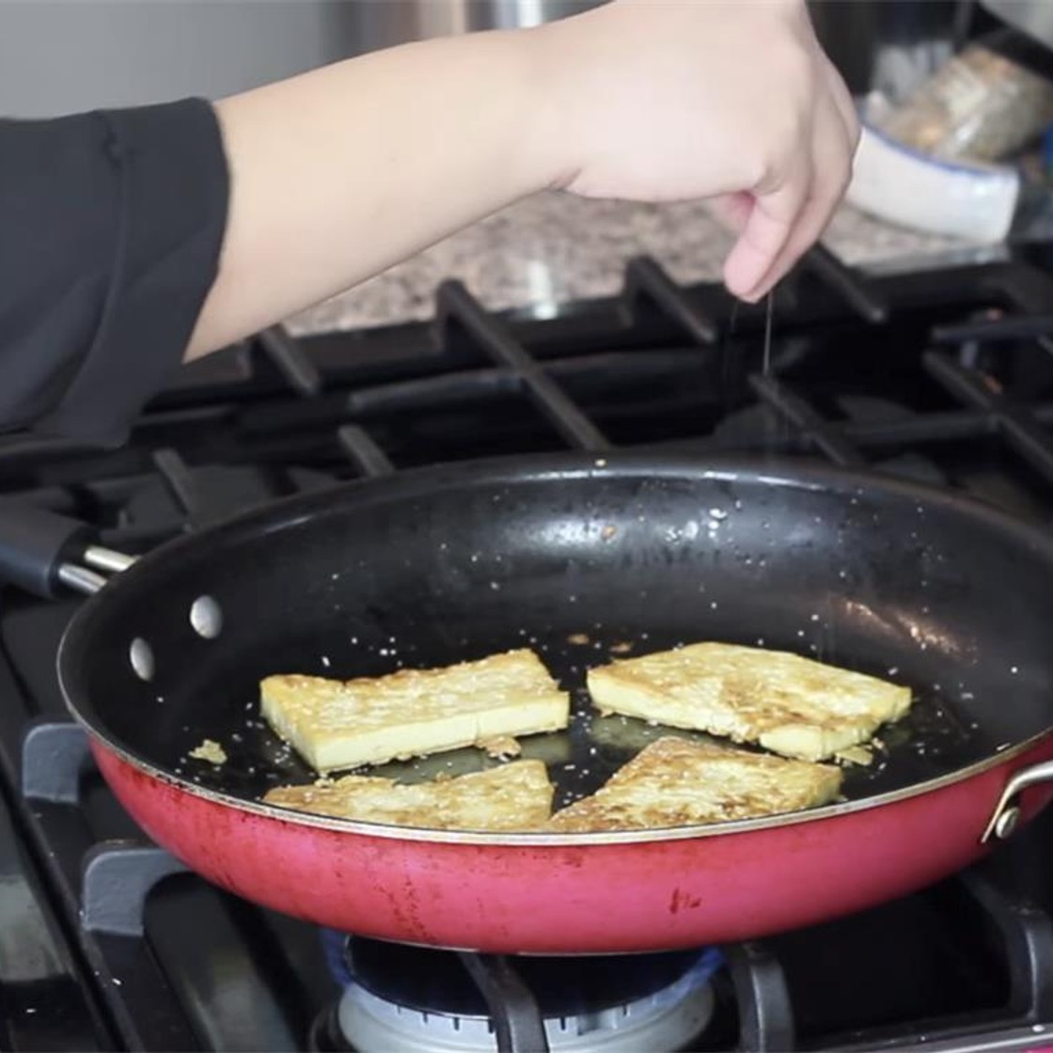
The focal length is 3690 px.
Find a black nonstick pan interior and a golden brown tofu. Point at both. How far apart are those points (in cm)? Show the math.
Black nonstick pan interior: pixel (602, 599), depth ~ 111.7 cm
Golden brown tofu: pixel (750, 697), depth ~ 103.9 cm
Offset in the image plane ~ 4.9 cm
Depth offset = 111.7 - 103.9 = 7.8 cm
Distance = sqrt(offset in the image plane**2 + depth offset**2) = sqrt(4.9**2 + 7.8**2) = 9.2 cm
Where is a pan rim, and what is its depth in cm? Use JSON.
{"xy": [628, 466], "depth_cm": 111.6}
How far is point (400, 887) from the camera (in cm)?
89.5
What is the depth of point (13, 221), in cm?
87.6
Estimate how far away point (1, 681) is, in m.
1.076
